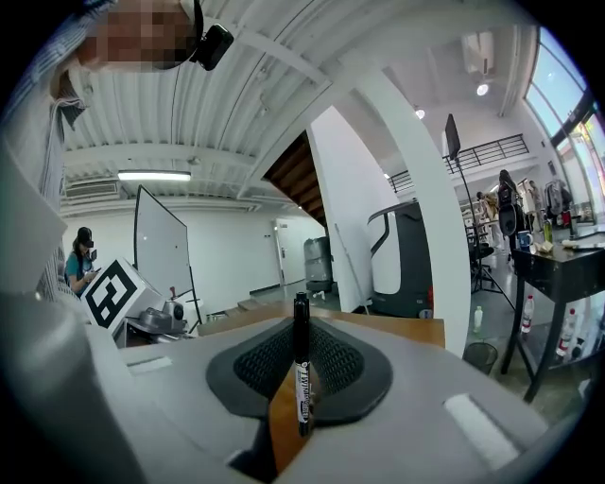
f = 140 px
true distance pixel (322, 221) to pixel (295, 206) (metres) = 1.42
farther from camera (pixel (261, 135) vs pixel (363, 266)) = pixel (261, 135)
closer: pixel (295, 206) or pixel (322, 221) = pixel (322, 221)
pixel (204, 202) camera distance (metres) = 2.76
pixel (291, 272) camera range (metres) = 4.13
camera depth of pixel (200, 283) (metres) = 2.70
